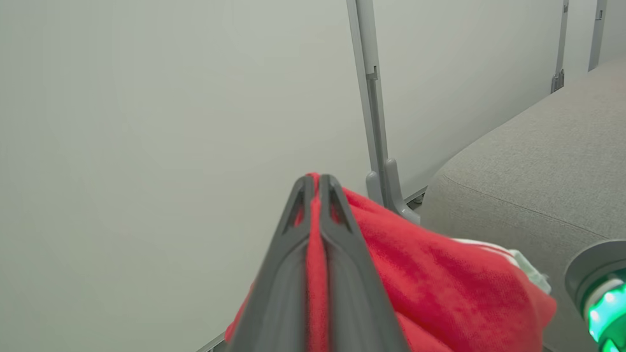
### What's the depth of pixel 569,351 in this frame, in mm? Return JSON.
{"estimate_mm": 430}

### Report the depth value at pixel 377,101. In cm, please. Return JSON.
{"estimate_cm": 76.8}

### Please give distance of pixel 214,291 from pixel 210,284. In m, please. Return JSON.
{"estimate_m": 0.022}

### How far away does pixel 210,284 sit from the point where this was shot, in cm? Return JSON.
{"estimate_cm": 64.4}

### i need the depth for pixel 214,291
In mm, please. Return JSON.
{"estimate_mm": 654}

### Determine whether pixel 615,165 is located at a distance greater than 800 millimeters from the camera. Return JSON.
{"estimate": false}

